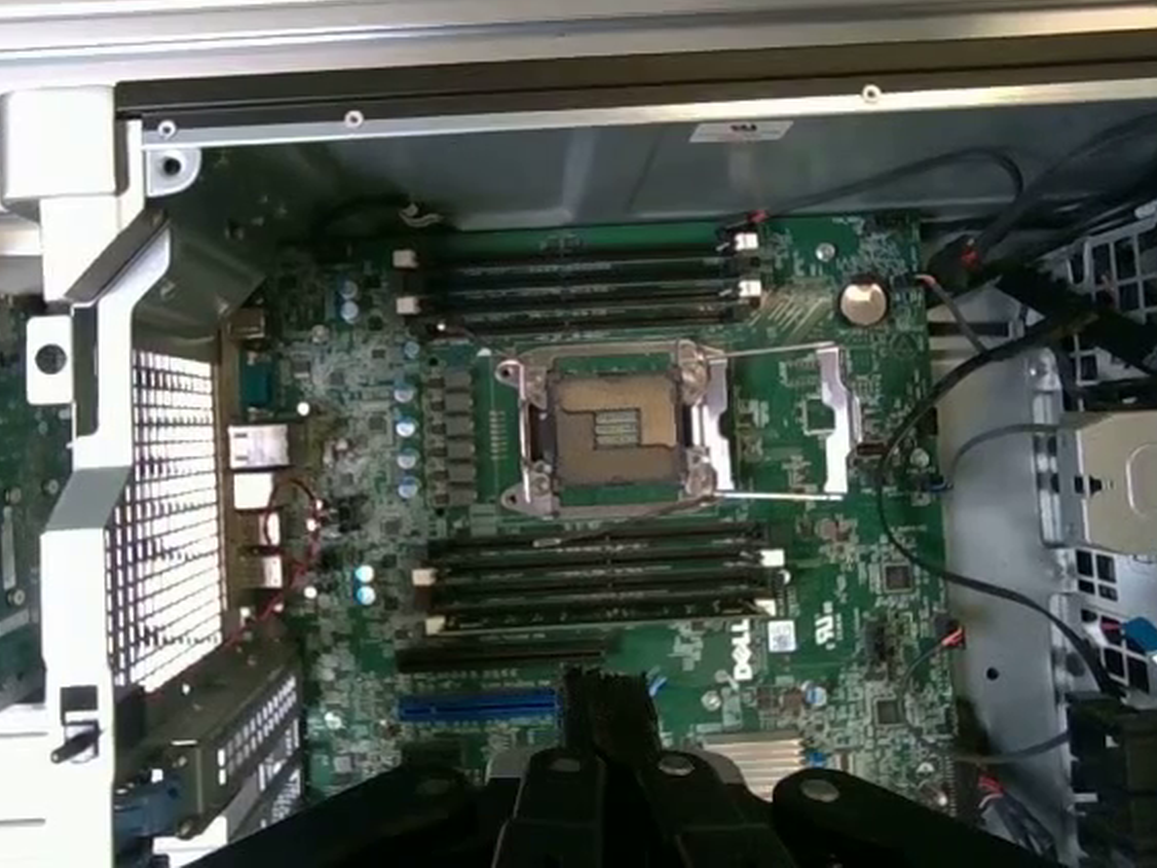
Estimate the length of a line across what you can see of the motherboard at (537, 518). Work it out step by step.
Physical size ~ 27.1 cm
Opposite edges: (248, 525), (875, 512)
Apparent size = sqrt((875 - 248)**2 + (525 - 512)**2) = 627 px
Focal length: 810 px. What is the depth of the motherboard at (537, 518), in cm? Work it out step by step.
Distance from the camera = focal length * physical size / apparent size = 810 * 27.1 / 627 = 35.0 cm
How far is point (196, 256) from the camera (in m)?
0.25
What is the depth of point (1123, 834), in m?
0.30
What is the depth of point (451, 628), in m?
0.35
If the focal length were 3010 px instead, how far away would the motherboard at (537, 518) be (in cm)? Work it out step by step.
Distance from the camera = focal length * physical size / apparent size = 3010 * 27.1 / 627 = 130.1 cm
